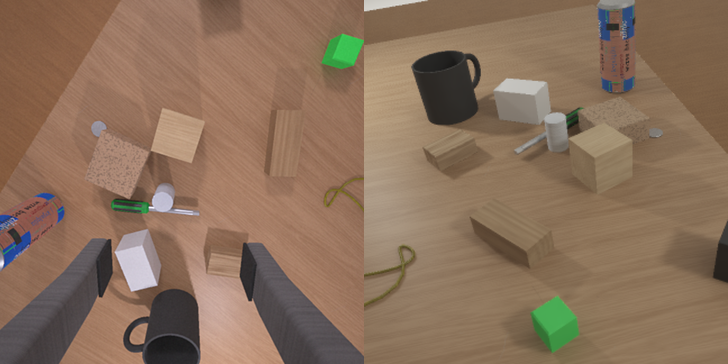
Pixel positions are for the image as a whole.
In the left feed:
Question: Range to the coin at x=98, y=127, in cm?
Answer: Approximately 33.4 cm.

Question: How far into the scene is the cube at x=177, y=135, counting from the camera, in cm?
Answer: Approximately 28.5 cm.

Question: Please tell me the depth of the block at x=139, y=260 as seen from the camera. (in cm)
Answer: Approximately 33.6 cm.

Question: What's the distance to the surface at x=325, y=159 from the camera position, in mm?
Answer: Approximately 338 mm.

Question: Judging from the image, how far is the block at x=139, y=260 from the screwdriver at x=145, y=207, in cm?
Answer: Approximately 7.3 cm.

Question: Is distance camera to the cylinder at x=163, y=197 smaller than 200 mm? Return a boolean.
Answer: False

